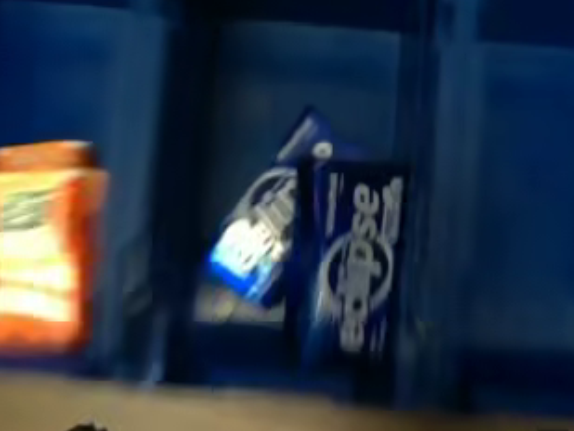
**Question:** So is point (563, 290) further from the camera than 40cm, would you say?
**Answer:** Nope

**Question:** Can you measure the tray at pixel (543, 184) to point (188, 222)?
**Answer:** 15.2cm

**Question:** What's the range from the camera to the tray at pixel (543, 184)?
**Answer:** 25.9cm

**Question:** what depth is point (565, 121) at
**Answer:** 26.3cm

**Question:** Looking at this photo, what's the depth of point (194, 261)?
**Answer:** 24.6cm

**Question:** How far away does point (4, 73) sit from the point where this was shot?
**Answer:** 27.0cm

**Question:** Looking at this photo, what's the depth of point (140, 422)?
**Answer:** 25.5cm

